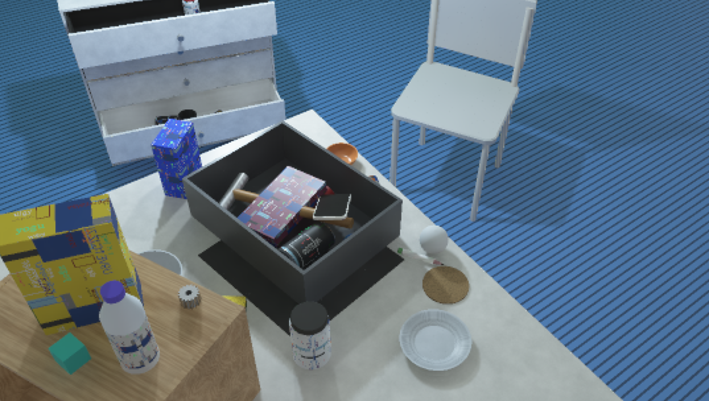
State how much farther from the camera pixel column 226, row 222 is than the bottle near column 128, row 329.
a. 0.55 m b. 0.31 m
a
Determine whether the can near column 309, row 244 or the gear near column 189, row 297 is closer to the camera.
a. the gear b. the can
a
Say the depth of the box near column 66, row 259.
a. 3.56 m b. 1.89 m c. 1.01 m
c
